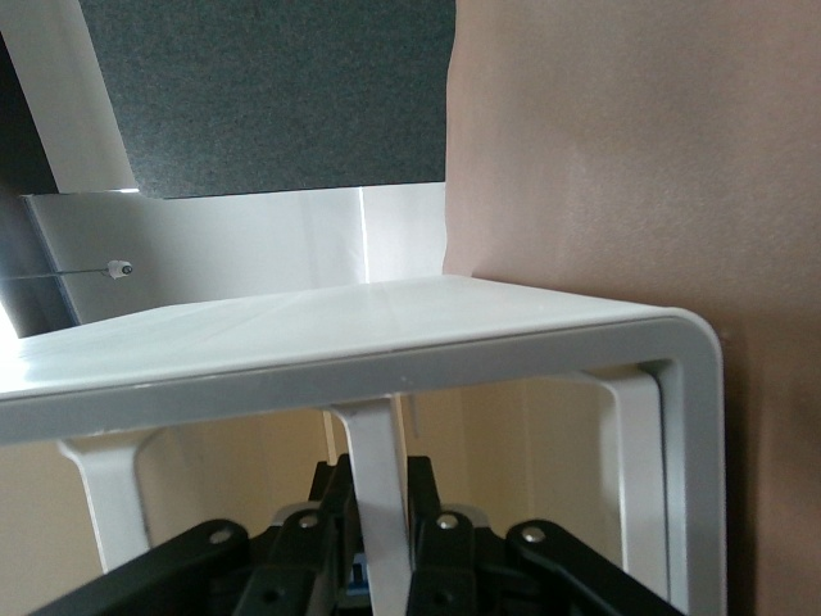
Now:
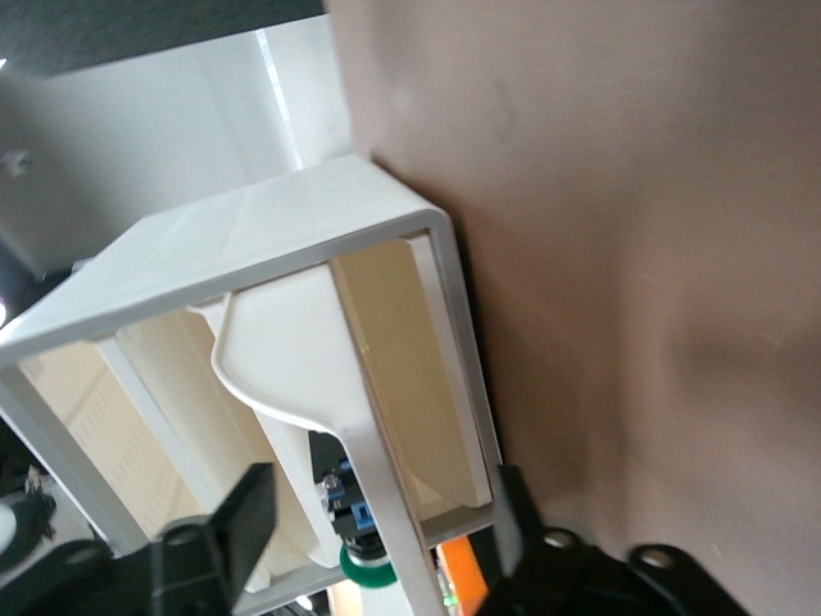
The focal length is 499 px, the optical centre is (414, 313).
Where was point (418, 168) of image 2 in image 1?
[586, 269]
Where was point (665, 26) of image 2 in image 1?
out of view
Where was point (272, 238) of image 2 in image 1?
[298, 333]
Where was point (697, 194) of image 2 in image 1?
out of view
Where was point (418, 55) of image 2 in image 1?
[668, 18]
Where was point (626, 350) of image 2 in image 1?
out of view
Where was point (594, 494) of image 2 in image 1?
out of view
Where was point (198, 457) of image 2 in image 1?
out of view
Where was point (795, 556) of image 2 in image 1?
out of view
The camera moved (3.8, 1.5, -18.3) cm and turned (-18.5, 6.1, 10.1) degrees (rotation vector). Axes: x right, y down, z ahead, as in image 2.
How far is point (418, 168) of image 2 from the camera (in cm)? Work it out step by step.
In image 1: (586, 269)
Lens distortion: small
With the camera's turn undone = (586, 269) rotated by (18.5, -6.1, -10.1) degrees = (516, 73)
Disparity in x = 516 - 418 = 98 px
Pixels from centre = 516 - 414 = 102 px
Depth = (focal length · move right - pixels from centre · move ahead) / disparity = (499 · 3.8 - 102 · (-18.3)) / 98 = (1896.2 - (-1866.6)) / 98 = 3762.8 / 98 = 38.4 cm
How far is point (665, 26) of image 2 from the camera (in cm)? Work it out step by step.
In image 1: out of view, so can't triangulate
Depth ≈ 10.9 cm
